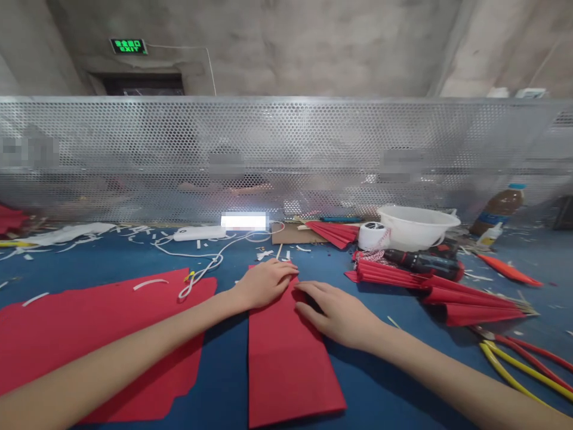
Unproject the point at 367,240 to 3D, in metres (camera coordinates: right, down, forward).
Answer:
(0.214, 0.090, 0.506)

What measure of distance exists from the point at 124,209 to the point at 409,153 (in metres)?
1.90

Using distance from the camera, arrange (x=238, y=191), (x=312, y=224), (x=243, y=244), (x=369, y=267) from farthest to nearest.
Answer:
(x=238, y=191)
(x=312, y=224)
(x=243, y=244)
(x=369, y=267)

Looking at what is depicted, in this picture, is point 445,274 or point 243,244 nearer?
point 445,274

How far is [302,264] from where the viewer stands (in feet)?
1.52

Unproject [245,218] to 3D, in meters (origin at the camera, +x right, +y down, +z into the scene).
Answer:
(-0.138, 0.017, 0.626)

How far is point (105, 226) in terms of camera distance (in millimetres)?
658

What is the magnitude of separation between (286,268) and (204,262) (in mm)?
219

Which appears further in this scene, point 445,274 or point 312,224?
point 312,224

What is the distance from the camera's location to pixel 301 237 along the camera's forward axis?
22.81 inches

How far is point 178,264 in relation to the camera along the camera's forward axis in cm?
45.7

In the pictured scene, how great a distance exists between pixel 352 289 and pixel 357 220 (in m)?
0.35

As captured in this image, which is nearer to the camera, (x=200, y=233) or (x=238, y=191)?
(x=200, y=233)

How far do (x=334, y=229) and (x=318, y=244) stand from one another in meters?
0.08

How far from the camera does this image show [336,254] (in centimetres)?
50.6

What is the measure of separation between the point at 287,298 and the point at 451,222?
0.46 m

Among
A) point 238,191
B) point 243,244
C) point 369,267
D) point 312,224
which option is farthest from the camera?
point 238,191

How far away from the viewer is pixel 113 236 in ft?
1.97

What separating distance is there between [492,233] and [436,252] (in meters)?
0.24

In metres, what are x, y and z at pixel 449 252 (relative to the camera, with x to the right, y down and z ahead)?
(0.396, 0.122, 0.468)

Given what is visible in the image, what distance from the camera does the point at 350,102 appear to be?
1.81 meters

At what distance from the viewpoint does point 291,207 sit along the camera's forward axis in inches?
33.78

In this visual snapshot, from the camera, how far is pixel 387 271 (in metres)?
0.41
